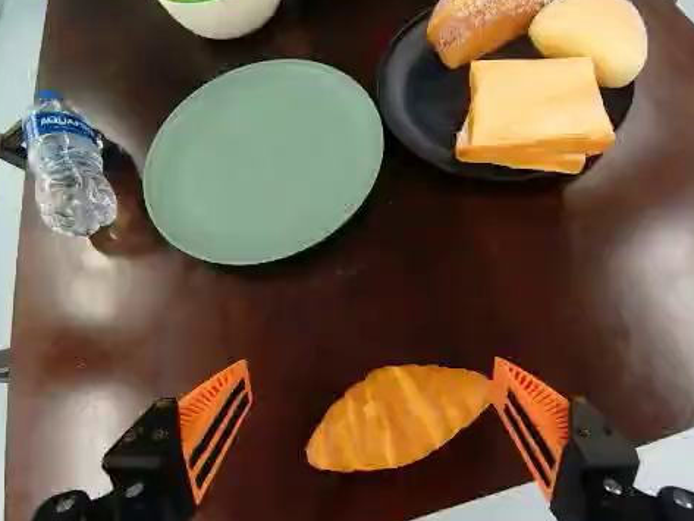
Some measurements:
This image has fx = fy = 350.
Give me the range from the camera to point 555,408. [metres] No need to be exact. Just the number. 0.13
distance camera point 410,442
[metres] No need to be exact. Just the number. 0.23
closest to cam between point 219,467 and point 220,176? point 219,467
